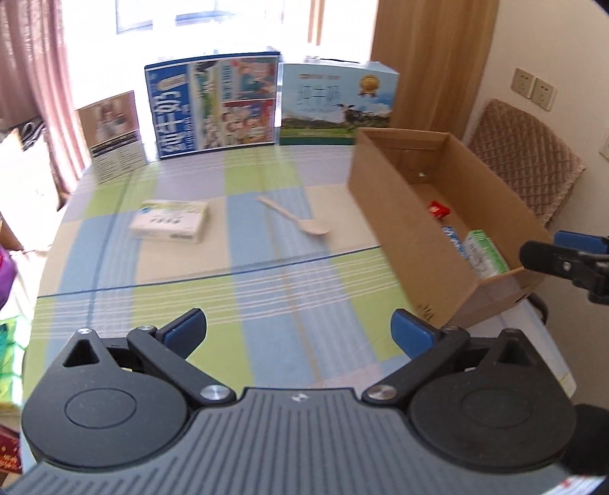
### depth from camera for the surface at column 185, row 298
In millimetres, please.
351 mm.

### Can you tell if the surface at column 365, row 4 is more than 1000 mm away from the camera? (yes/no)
No.

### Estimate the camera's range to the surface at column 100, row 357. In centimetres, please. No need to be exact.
6 cm.

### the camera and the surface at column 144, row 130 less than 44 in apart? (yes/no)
Yes.

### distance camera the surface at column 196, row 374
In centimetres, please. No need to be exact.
7 cm.

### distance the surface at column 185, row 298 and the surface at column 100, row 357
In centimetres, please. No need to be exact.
30 cm.

